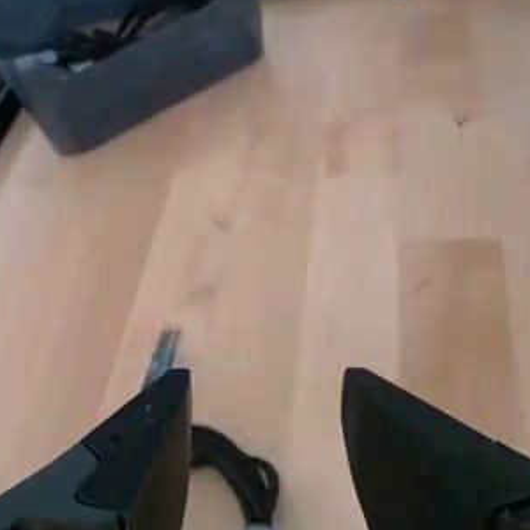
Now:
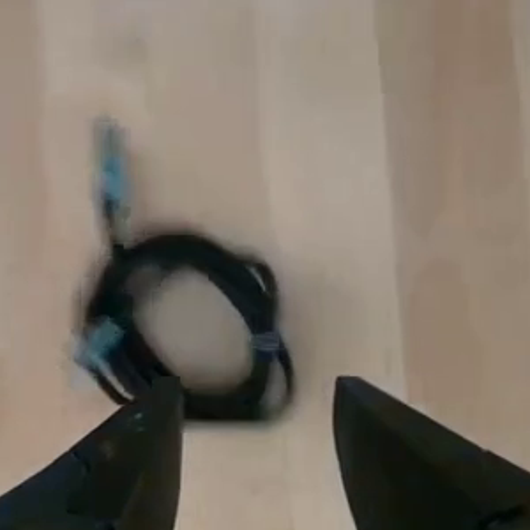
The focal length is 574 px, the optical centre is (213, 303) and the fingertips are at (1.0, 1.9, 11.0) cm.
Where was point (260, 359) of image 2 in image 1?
out of view
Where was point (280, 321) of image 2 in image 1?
[276, 521]
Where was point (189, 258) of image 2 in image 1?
[212, 456]
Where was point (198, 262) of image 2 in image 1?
[217, 461]
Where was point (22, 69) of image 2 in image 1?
[119, 295]
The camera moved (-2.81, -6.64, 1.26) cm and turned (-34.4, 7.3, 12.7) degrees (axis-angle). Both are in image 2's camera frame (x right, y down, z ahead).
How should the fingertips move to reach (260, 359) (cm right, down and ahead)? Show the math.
In image 1: out of view, so can't triangulate
Depth ≈ 22.4 cm
Right of the camera = (x - centre x) · depth / focal length = (260 - 213) · 22.4 / 574 = 1.8 cm
Down from the camera = (y - centre y) · depth / focal length = (359 - 303) · 22.4 / 574 = 2.2 cm
Offset = (right, down, depth) - fingertips = (1.8, 2.2, 22.4) - (1.0, 1.9, 11.0) = (0.8, 0.3, 11.4) cm
Would the fingertips close on that exact spot? no
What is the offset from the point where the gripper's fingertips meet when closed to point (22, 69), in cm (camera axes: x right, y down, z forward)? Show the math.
In image 1: (119, 295)
Lens distortion: small
With the camera's turn undone = (119, 295) rotated by (34.4, -7.3, -12.7) degrees = (-33, -67)
Shift in y = -67 - 69 = -136 px
Pixels from centre = -67 - 303 = -370 px
Depth = (focal length · move down - pixels from centre · move ahead) / shift = (574 · (-6.64) - (-370) · 1.26) / (-136) = (-3811.36 - (-466.2)) / (-136) = -3345.16 / (-136) = 24.6 cm
Right of the camera = (x - centre x) · depth / focal length = (22 - 213) · 24.6 / 574 = -8.2 cm
Down from the camera = (y - centre y) · depth / focal length = (69 - 303) · 24.6 / 574 = -10.0 cm
Offset = (right, down, depth) - fingertips = (-8.2, -10.0, 24.6) - (1.0, 1.9, 11.0) = (-9.2, -11.9, 13.6) cm
Would the fingertips close on that exact spot? no
